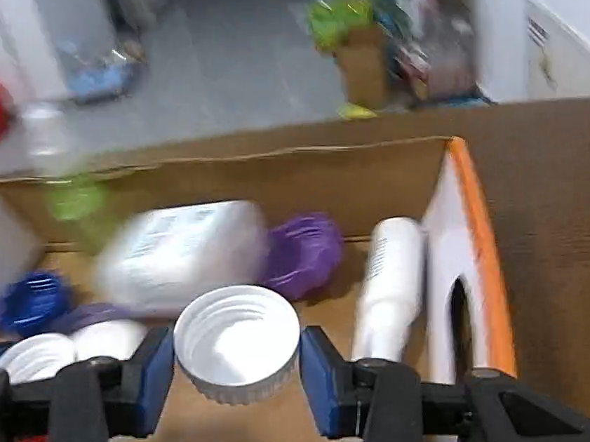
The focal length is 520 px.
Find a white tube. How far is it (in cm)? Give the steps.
Location: (389, 285)
Edge pixels: (361, 286), (423, 292)
Span in the image = sqrt((423 - 361)**2 + (292 - 286)**2) = 62 px
Physical span ~ 3.2 cm
Depth = focal length * physical span / span in the image = 520 * 3.2 / 62 = 26.8 cm
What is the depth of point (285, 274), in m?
0.280
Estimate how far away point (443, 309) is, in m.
0.236
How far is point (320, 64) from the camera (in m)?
2.481
